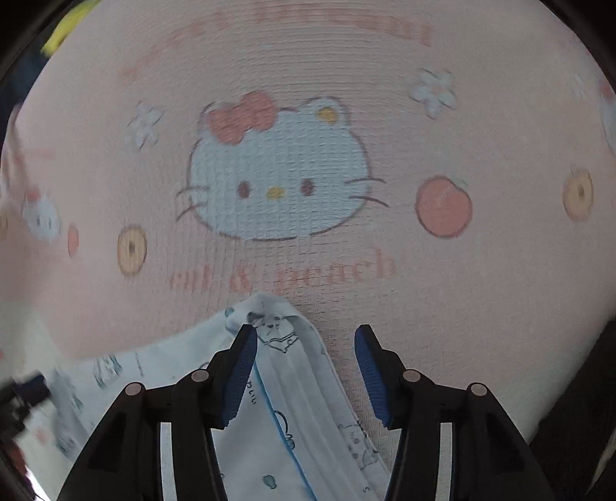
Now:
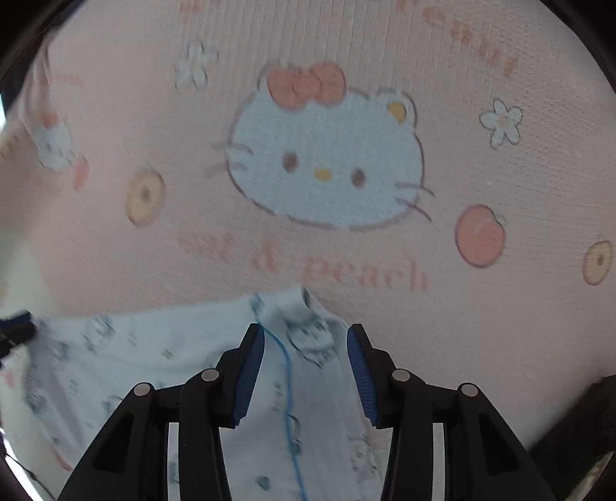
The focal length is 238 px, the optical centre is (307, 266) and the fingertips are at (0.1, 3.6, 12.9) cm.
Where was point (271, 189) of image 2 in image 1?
[233, 218]
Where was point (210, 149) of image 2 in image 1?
[175, 196]
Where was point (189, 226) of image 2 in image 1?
[171, 267]
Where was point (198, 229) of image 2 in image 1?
[179, 268]
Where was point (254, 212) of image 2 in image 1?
[223, 242]
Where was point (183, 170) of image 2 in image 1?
[153, 219]
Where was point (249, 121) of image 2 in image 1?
[201, 164]
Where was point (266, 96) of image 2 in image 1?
[210, 137]
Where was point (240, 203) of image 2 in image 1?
[210, 237]
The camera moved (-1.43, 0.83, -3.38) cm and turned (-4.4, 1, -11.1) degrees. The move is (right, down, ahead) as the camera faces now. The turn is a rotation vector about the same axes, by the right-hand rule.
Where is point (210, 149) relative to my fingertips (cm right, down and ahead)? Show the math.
Same point in image 1: (175, 196)
Lens distortion: too large to triangulate
Depth by eye ≈ 24.9 cm
Right of the camera ≈ -11.9 cm
Down from the camera ≈ -14.4 cm
Offset = (right, down, depth) − fingertips = (-11.9, -14.4, 24.9) − (0.1, 3.6, 12.9) = (-12.0, -18.0, 12.0) cm
Between the fingers? no
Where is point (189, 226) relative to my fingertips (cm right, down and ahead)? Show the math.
Same point in image 1: (171, 267)
Lens distortion: too large to triangulate
Depth by eye ≈ 26.3 cm
Right of the camera ≈ -14.5 cm
Down from the camera ≈ -4.9 cm
Offset = (right, down, depth) − fingertips = (-14.5, -4.9, 26.3) − (0.1, 3.6, 12.9) = (-14.6, -8.5, 13.4) cm
Between the fingers? no
